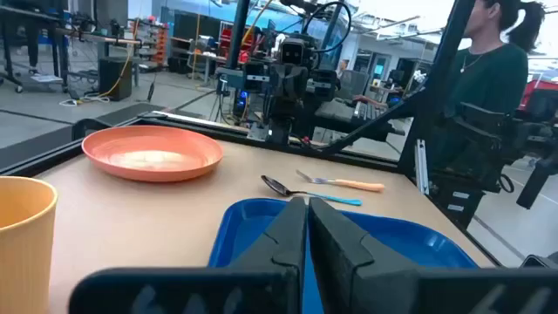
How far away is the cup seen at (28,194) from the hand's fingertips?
Approx. 27.7cm
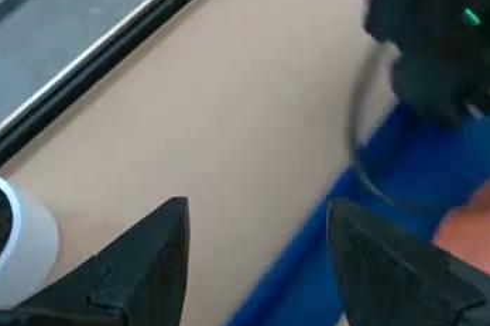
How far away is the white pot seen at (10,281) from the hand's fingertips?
Approx. 37.3cm
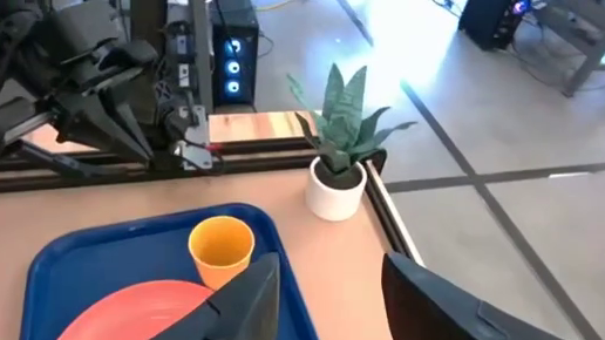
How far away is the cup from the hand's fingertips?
Approx. 42.8cm
